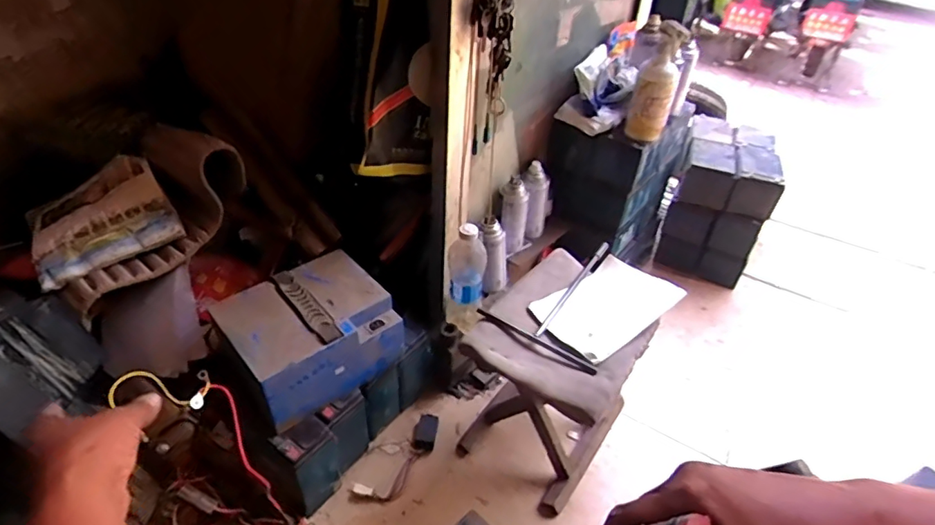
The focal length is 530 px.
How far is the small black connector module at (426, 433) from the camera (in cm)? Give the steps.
Edges: (429, 413), (420, 451)
Actual size ≈ 7.0 cm
Size in pixels = √((429 - 420)² + (451 - 413)²) = 39 px
Depth = focal length · actual size / size in pixels = 530 · 7.0 / 39 = 95.1 cm
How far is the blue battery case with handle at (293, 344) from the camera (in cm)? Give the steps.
Edges: (235, 371), (390, 294)
Actual size ≈ 27.4 cm
Size in pixels = √((390 - 235)² + (371 - 294)²) = 173 px
Depth = focal length · actual size / size in pixels = 530 · 27.4 / 173 = 83.9 cm
